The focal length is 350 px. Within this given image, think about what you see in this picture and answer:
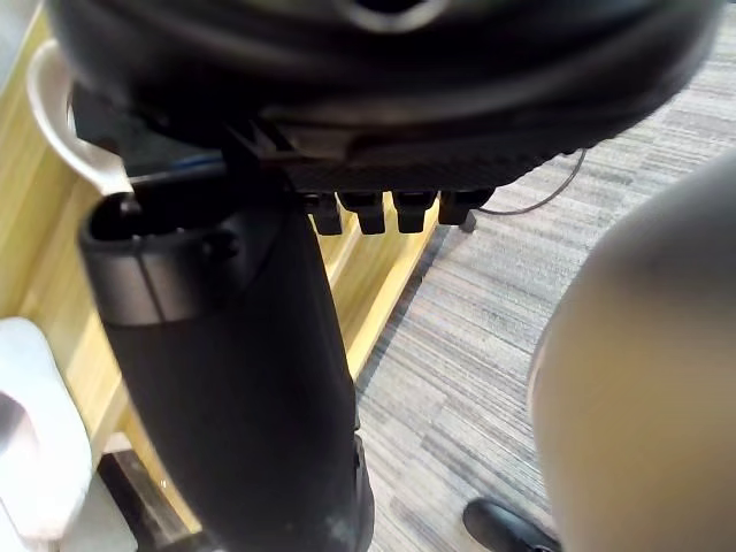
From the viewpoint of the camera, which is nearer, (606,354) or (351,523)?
(351,523)

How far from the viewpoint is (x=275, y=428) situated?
0.057 meters

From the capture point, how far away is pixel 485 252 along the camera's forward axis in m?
0.599

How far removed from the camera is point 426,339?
0.615 metres

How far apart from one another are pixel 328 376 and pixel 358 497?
0.036 m

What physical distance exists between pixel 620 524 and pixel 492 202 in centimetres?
56.9

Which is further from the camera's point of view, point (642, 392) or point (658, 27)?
point (642, 392)

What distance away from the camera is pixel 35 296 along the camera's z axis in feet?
1.051

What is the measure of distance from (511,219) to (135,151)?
1.997ft

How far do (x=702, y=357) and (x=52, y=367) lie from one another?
1.327 feet

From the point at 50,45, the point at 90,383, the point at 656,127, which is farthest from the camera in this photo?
the point at 656,127

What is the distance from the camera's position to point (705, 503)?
0.266 feet

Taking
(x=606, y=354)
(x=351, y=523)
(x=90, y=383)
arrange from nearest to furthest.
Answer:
(x=351, y=523), (x=606, y=354), (x=90, y=383)

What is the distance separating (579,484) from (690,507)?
0.033 m

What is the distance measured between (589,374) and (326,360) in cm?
9.1

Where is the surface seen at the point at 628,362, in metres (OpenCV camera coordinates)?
(0.074, 0.024, 0.102)

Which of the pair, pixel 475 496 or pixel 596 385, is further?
pixel 475 496

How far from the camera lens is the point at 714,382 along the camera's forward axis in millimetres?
85

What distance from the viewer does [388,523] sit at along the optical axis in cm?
57.9

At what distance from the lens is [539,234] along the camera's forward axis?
1.849ft

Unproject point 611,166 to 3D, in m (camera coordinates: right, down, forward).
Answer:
(0.363, -0.177, 0.535)

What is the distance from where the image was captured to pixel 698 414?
0.283 feet

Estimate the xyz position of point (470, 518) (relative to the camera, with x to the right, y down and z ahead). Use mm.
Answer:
(140, 355, 514)
